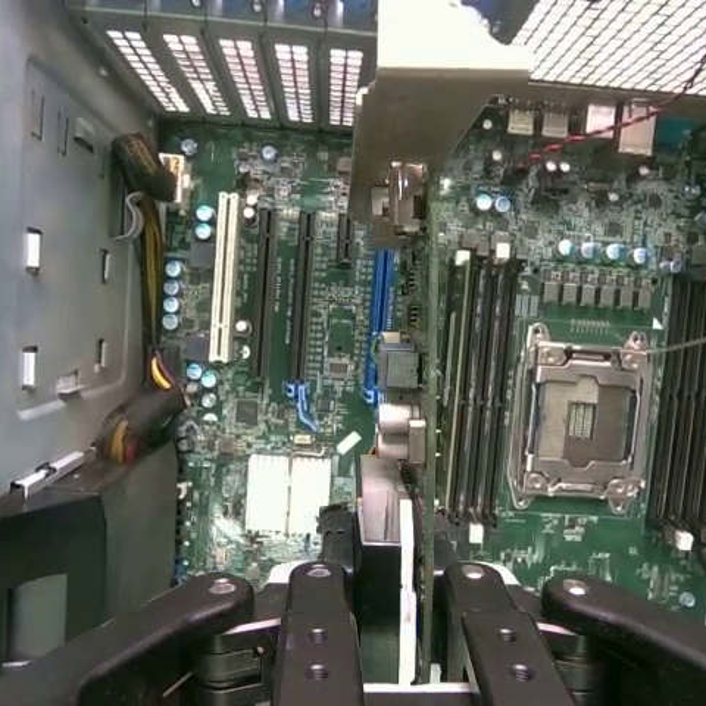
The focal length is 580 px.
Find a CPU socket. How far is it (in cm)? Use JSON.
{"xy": [581, 396], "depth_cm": 31.5}
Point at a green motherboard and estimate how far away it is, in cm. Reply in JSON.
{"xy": [597, 227], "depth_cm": 31.1}
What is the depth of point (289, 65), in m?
0.22
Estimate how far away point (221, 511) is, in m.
0.31
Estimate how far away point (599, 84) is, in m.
0.27
